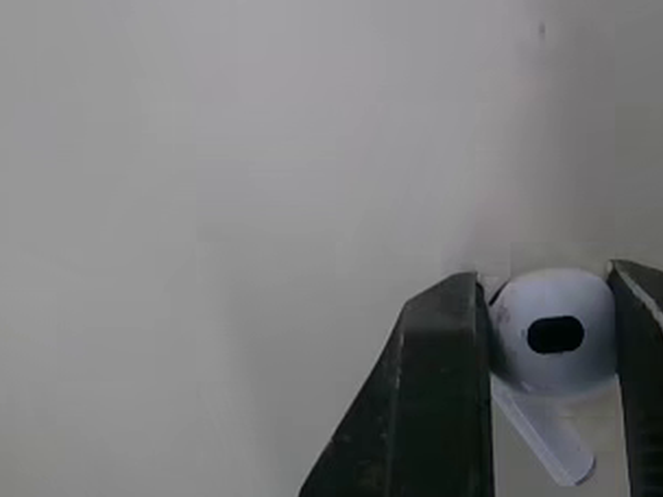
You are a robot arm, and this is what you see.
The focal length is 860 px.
From the camera, how far is the spot at [622, 288]? Give it in centimetres.
9.0 centimeters
From the camera, how far is the spot at [576, 463]? Give it in centimetres.
10.3 centimeters
From the camera, how far is the spot at [456, 330]? Give it in centimetres.
8.1 centimeters
From the camera, how far is the spot at [267, 293]? Give it in centimetres.
11.0 centimeters
From the camera, how far is the spot at [487, 1]? Give it in centimetres.
9.3 centimeters
From the camera, how far is the spot at [321, 44]? Give it in centimetres.
9.8 centimeters
